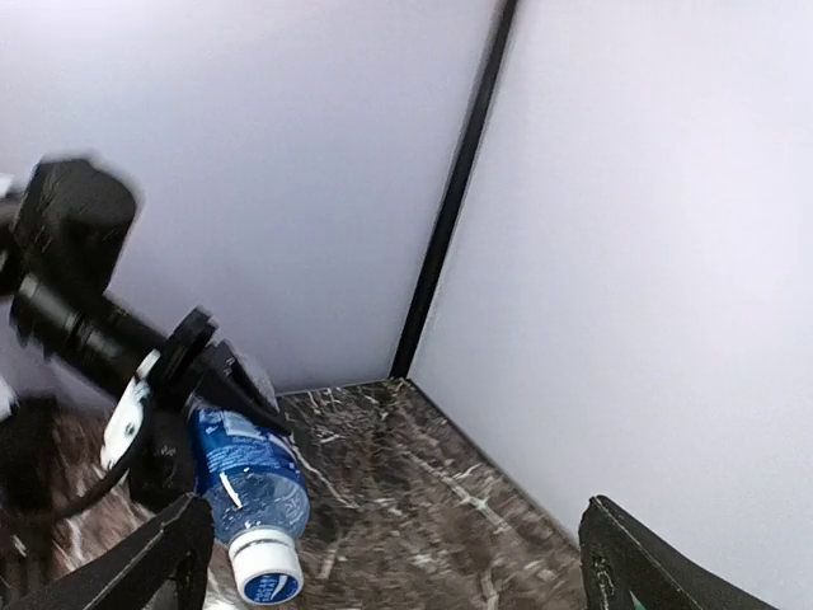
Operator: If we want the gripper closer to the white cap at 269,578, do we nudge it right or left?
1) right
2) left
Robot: 2
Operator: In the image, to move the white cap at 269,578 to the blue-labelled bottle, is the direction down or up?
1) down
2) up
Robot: 2
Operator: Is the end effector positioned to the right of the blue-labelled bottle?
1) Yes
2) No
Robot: 1
